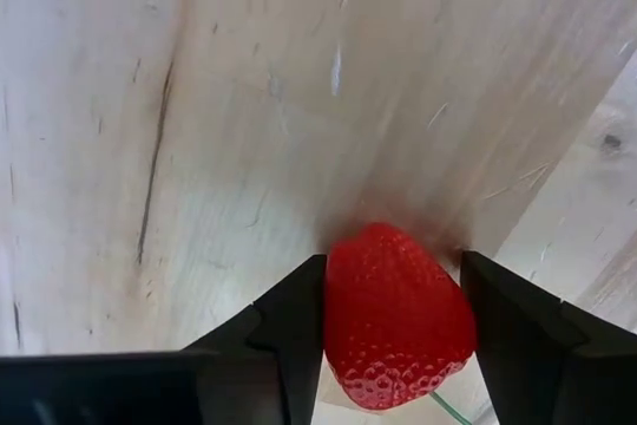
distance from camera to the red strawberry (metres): 0.09
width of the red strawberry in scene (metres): 0.04
